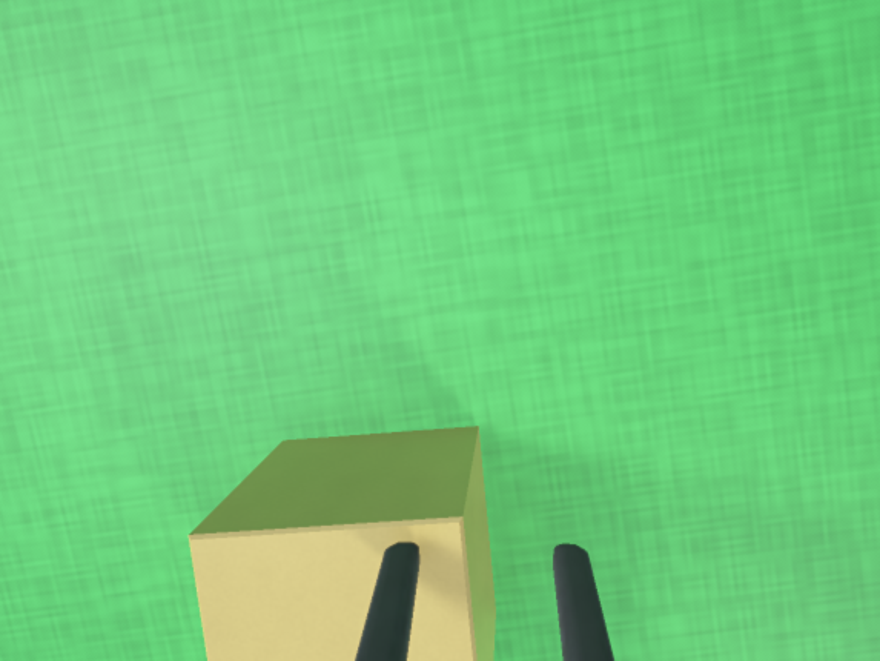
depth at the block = 12 centimeters.
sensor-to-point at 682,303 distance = 16 centimeters.
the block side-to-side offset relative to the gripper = 3 centimeters left.
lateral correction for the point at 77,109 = 10 centimeters left.
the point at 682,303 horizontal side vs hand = Right.
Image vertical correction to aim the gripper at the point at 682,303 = Up.
